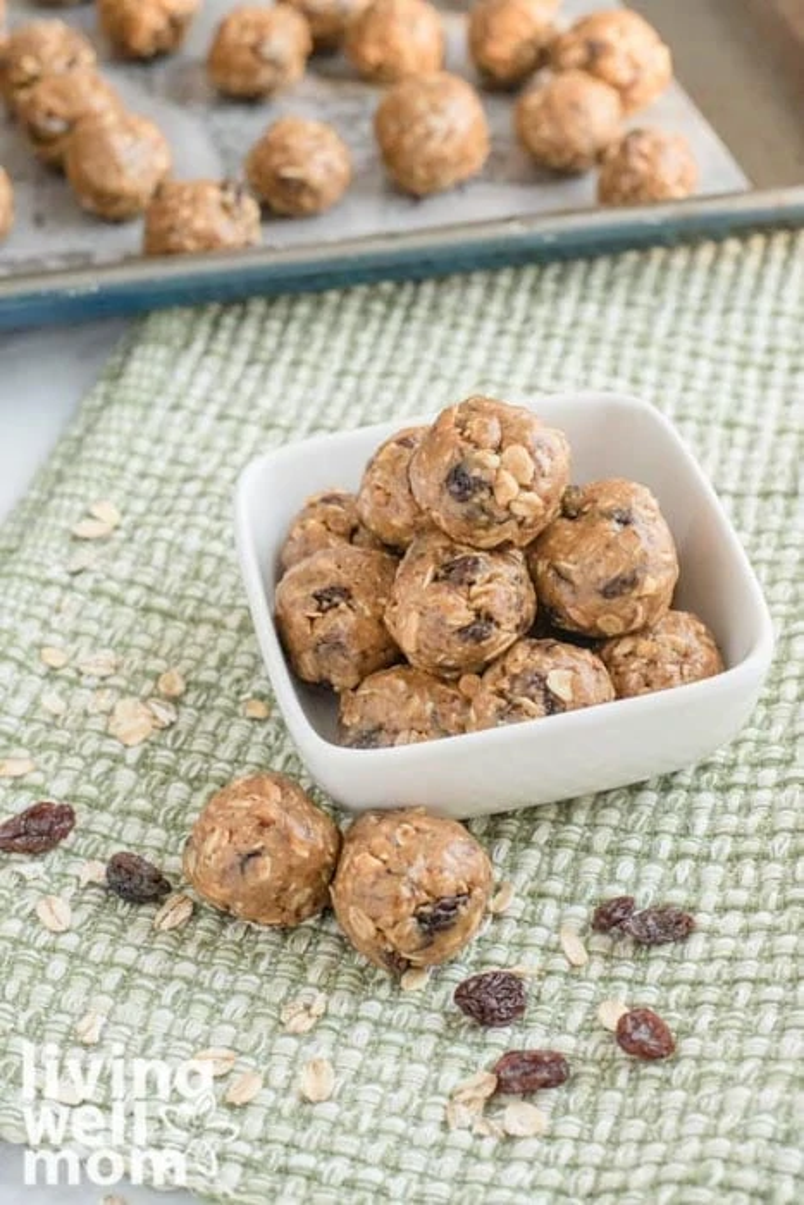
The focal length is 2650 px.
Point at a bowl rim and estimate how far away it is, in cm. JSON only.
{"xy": [503, 730], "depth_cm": 51.3}
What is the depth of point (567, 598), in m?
0.526
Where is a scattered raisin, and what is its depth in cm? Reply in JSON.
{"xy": [491, 997], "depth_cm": 51.4}
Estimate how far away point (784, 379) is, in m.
0.652
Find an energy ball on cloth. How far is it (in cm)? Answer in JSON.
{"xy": [410, 889], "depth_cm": 50.4}
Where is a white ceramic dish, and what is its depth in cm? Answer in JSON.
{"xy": [551, 739], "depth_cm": 51.7}
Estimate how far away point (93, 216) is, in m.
0.706
